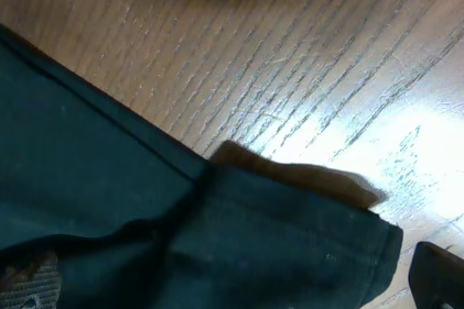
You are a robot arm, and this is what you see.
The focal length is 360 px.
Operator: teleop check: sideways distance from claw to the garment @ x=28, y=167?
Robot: 0.096 m left
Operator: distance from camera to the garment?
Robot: 0.168 m
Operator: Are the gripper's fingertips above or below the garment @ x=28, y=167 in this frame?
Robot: below
